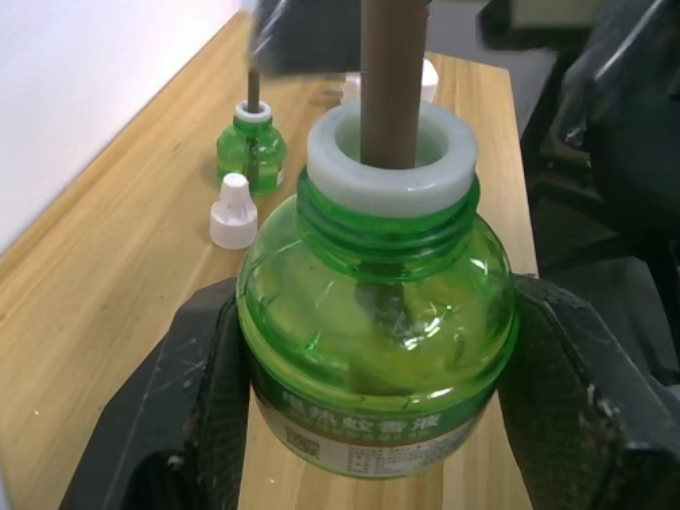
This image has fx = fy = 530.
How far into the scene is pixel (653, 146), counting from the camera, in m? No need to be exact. Close to 0.88m.
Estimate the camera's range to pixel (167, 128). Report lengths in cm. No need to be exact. It's about 40cm away.
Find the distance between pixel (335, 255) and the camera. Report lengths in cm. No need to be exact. Pixel (335, 255) sits about 7cm away.
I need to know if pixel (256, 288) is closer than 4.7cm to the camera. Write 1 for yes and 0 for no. 0
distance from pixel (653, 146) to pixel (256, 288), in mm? roughly 980mm
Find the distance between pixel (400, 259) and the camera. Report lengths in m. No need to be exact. That's 0.07m.
